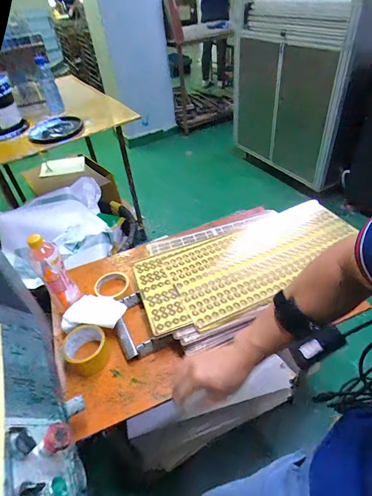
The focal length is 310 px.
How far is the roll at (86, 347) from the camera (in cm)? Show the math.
Endpoints: (86, 324), (86, 377)
Actual span ~ 11.5 cm
Apparent span = 377 - 324 = 53 px
Distance = focal length * actual span / apparent span = 310 * 11.5 / 53 = 67.3 cm
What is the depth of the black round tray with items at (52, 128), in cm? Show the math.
Endpoints: (28, 137), (83, 122)
Actual span ~ 22.8 cm
Apparent span = sqrt((83 - 28)**2 + (137 - 122)**2) = 57 px
Distance = focal length * actual span / apparent span = 310 * 22.8 / 57 = 124.0 cm
